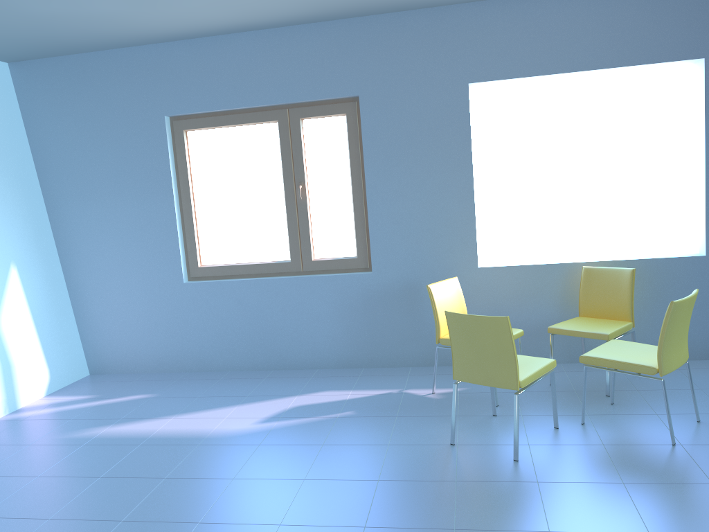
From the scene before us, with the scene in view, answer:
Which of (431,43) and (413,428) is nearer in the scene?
(413,428)

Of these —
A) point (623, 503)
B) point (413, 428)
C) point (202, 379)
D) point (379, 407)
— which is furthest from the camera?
point (202, 379)

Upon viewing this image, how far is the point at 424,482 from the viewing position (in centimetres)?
277

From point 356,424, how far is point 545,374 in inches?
43.1

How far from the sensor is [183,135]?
4634 millimetres

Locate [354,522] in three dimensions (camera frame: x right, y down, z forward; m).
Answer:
(0.00, 1.04, 2.48)

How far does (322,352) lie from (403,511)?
216 centimetres

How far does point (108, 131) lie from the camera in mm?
4680

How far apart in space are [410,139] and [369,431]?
80.2 inches

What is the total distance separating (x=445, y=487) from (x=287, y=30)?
3220 mm

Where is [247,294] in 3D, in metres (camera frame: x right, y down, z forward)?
(-0.81, 0.21, 4.66)

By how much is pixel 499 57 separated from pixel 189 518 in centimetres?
334

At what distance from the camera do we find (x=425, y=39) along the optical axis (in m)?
4.18

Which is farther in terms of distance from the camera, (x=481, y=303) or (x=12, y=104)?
(x=12, y=104)

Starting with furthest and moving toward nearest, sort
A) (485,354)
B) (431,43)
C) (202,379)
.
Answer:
(202,379), (431,43), (485,354)

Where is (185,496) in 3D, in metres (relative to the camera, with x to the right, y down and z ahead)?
(-0.77, 1.05, 2.81)

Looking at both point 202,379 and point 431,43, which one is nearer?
point 431,43

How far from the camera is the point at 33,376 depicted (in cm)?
441

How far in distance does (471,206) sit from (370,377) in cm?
140

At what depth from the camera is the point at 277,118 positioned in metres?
4.49

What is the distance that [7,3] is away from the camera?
3408mm

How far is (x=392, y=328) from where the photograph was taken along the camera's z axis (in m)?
4.50

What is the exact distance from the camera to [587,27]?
3.99 m
